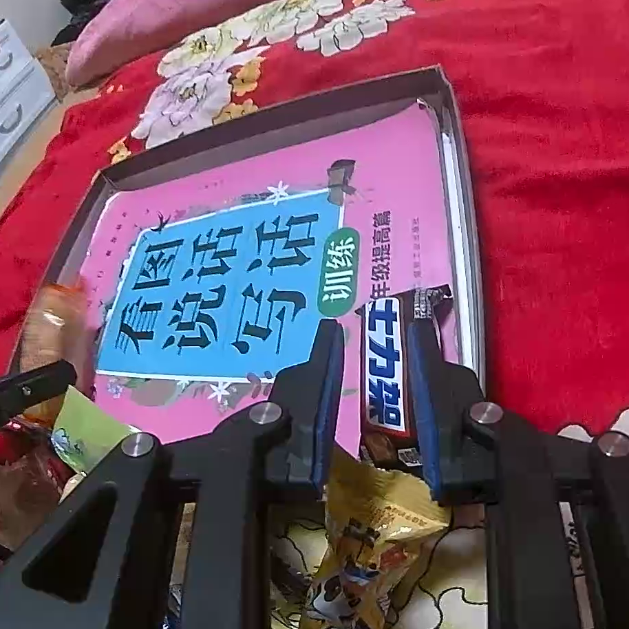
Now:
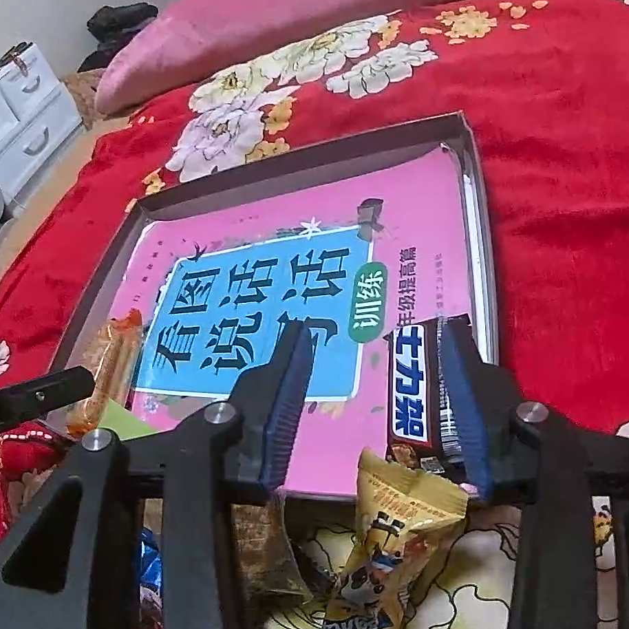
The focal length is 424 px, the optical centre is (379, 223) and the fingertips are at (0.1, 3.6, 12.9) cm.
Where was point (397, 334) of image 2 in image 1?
[370, 308]
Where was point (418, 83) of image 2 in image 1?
[393, 39]
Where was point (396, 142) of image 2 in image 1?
[370, 99]
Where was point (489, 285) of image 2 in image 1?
[471, 251]
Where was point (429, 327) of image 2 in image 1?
[406, 300]
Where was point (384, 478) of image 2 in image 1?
[355, 480]
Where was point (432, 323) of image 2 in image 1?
[409, 296]
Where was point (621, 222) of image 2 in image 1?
[614, 184]
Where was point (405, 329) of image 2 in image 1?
[379, 302]
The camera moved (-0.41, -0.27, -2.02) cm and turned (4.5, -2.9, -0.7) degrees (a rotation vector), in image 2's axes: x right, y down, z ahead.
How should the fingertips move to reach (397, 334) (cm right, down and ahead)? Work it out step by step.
In image 1: (370, 308)
Lens distortion: small
Without the rotation = (370, 308) rotated by (-4.5, 2.9, 0.7) degrees = (390, 343)
Shift in y = 343 - 334 = 9 px, too small to triangulate
Depth: about 18.6 cm
Right of the camera = (x - centre x) * depth / focal length = (397 - 379) * 18.6 / 424 = 0.8 cm
Down from the camera = (y - centre y) * depth / focal length = (334 - 223) * 18.6 / 424 = 4.9 cm
From the fingertips = (right, down, depth) - fingertips = (0.8, 4.9, 18.6) - (0.1, 3.6, 12.9) = (0.7, 1.3, 5.7) cm
Between the fingers? no
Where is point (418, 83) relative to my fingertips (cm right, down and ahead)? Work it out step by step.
In image 1: (393, 39)
Lens distortion: too large to triangulate
Depth: about 34.2 cm
Right of the camera: about 3.3 cm
Down from the camera: about -11.8 cm
From the fingertips = (right, down, depth) - fingertips = (3.3, -11.8, 34.2) - (0.1, 3.6, 12.9) = (3.2, -15.4, 21.3) cm
Between the fingers? no
